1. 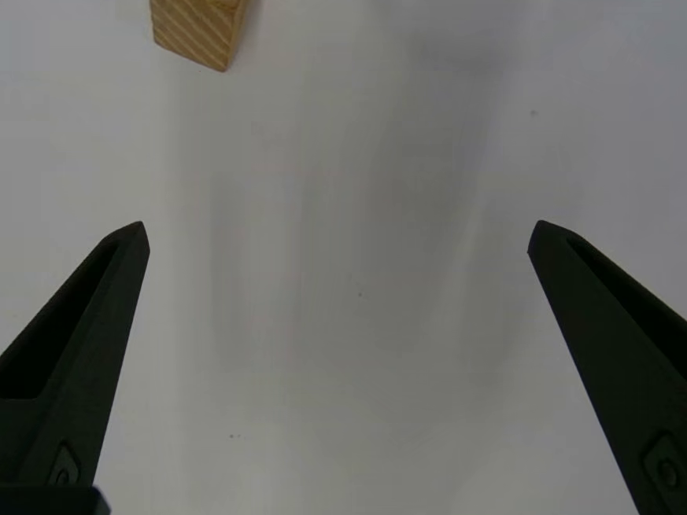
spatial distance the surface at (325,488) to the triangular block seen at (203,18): 26.0 cm
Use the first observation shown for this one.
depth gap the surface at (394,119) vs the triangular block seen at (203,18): 3.5 cm
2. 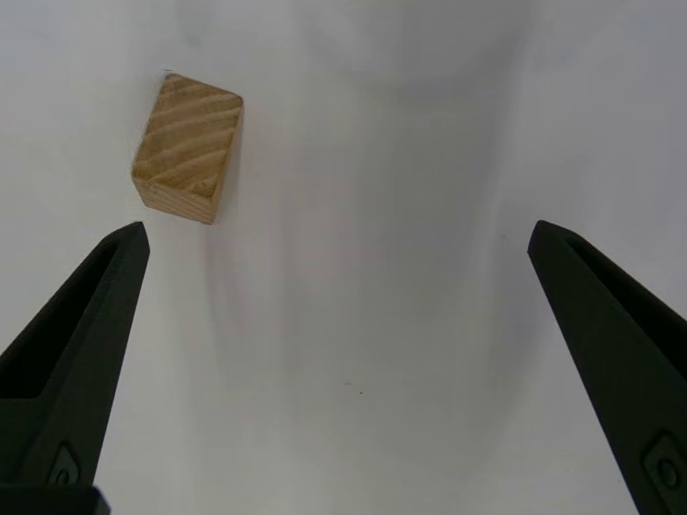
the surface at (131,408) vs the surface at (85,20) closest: the surface at (85,20)
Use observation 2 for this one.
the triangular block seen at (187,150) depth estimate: 15.3 cm
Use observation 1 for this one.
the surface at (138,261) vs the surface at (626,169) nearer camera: the surface at (138,261)
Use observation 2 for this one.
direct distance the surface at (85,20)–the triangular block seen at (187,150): 4.9 cm
